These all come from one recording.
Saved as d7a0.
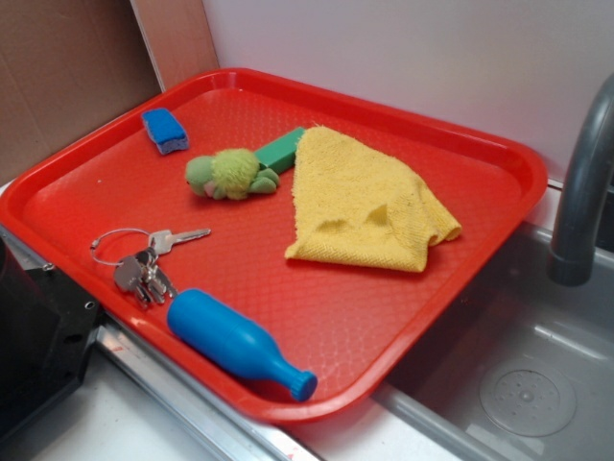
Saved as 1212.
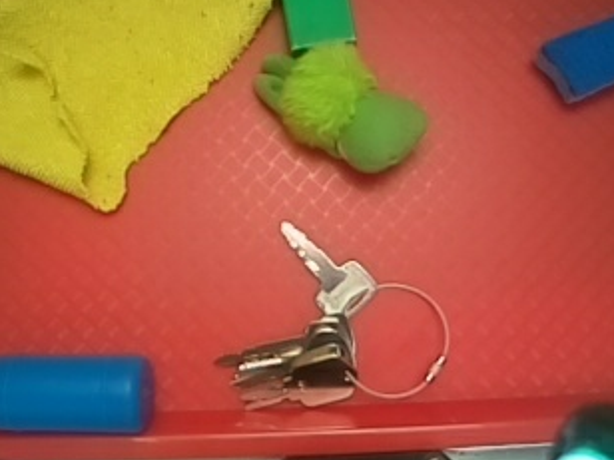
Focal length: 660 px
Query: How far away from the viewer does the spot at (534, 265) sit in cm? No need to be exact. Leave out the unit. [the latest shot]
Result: 31
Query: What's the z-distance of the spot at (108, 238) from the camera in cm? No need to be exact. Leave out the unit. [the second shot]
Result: 31
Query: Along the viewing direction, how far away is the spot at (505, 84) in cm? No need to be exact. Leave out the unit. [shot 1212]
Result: 33
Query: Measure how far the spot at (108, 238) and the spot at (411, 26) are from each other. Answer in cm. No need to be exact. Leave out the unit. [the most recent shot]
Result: 18
